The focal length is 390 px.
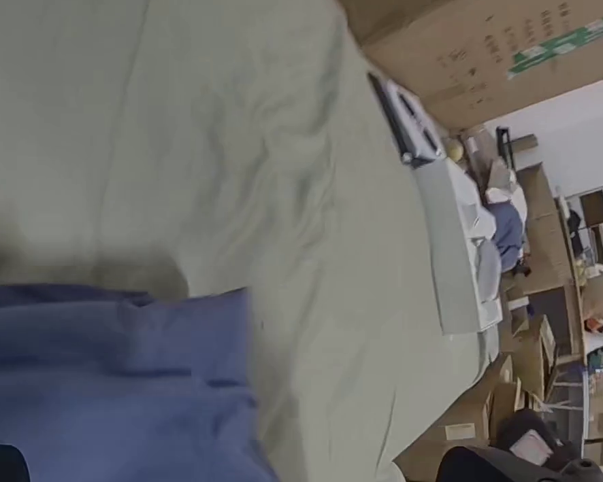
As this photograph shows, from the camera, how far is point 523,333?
139.6cm

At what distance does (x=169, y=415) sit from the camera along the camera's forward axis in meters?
0.181

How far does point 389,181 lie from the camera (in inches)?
21.45

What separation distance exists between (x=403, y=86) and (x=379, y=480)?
2.331 feet

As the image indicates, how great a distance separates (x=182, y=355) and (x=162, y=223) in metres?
0.086

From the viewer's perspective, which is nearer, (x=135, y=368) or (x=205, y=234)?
(x=135, y=368)

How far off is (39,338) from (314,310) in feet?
0.779

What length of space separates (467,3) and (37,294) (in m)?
0.690

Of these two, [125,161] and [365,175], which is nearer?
[125,161]

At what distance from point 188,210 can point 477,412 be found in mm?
1133

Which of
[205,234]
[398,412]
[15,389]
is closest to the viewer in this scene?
[15,389]

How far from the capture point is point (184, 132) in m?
0.266

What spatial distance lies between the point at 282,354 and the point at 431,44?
0.618 m

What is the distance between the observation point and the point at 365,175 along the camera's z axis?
1.590 ft

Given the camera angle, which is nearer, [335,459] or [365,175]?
[335,459]

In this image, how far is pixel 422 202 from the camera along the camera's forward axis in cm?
62.6

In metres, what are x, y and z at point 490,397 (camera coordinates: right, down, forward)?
(0.622, 0.480, 1.092)

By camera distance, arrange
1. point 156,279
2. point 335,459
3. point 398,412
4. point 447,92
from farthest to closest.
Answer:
point 447,92, point 398,412, point 335,459, point 156,279

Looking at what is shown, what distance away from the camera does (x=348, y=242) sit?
0.409 metres

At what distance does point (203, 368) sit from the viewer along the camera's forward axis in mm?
205

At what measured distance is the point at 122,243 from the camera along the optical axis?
207 millimetres

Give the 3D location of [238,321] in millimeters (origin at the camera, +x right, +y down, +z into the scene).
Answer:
(-38, 49, 231)

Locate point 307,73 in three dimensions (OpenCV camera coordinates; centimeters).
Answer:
(1.3, -20.2, 44.0)
